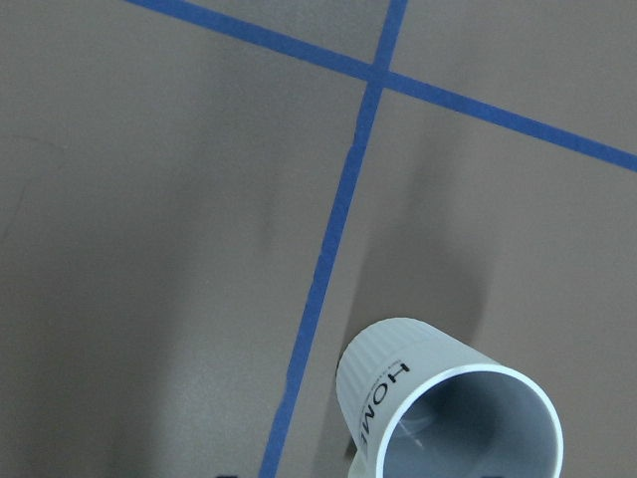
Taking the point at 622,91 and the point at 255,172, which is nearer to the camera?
the point at 255,172

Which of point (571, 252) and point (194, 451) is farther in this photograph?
point (571, 252)

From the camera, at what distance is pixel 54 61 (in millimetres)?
236

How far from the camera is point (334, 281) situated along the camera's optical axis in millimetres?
270

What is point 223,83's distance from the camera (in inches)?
9.91

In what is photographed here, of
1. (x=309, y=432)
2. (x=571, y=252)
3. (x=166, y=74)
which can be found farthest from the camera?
(x=571, y=252)

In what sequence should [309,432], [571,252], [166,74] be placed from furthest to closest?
[571,252] > [309,432] > [166,74]

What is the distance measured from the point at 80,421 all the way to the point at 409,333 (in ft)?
0.608

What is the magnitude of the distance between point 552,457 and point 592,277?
5.51 inches

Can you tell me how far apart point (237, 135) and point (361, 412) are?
158 mm

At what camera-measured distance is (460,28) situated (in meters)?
0.270

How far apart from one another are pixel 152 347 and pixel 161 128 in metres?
0.120

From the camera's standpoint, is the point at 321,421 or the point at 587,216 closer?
the point at 321,421

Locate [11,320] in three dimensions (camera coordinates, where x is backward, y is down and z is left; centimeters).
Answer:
(-24.2, 4.4, 16.2)

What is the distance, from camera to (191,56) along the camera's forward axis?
0.248 metres

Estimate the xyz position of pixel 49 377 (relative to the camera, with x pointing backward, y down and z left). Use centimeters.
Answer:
(-24.7, 7.6, 14.5)

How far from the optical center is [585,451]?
0.304 metres

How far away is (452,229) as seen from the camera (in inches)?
11.00

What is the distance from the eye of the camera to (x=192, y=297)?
0.842 ft

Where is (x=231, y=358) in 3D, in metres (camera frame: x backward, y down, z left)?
(-0.262, 0.069, 0.050)

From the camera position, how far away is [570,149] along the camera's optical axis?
0.289 metres

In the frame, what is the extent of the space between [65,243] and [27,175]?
3.9cm

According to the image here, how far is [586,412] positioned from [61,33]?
1.265ft
